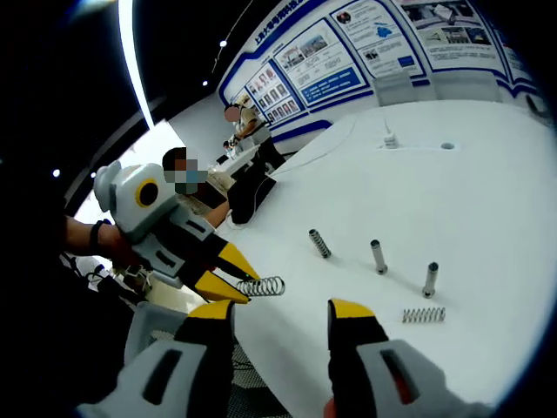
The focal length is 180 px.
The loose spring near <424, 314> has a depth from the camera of thirteen centimetres.
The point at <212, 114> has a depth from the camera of three hundred ninety-five centimetres.
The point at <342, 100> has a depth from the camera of two hundred two centimetres.
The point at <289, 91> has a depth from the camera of two hundred forty-nine centimetres.
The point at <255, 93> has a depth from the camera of three hundred one centimetres.
